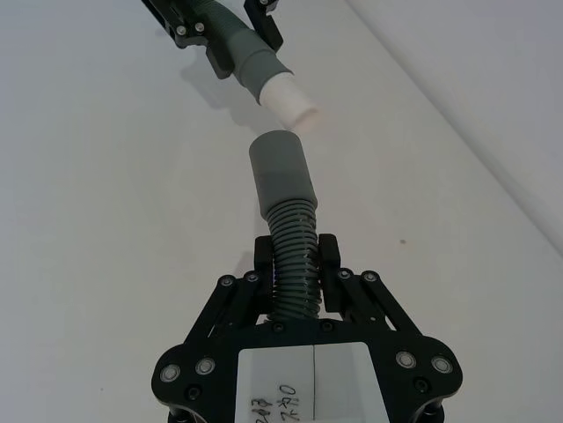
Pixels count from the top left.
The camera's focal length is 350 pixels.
Tell me the distance from the viewpoint to the point at (x=153, y=268). Answer: Roughly 240 mm from the viewpoint.
the depth at the cuff at (x=281, y=171)? Answer: 167 mm from the camera.
From the camera, how far is the point at (x=271, y=155)? Answer: The depth is 169 mm.
Which is nearer to the camera, would you say: the point at (x=509, y=172) or the point at (x=284, y=376)? Answer: Pretty sure it's the point at (x=284, y=376).
The point at (x=348, y=157) or the point at (x=78, y=369), which one's closer? Answer: The point at (x=78, y=369) sits closer.
depth of the point at (x=332, y=129) Answer: 328 mm from the camera.
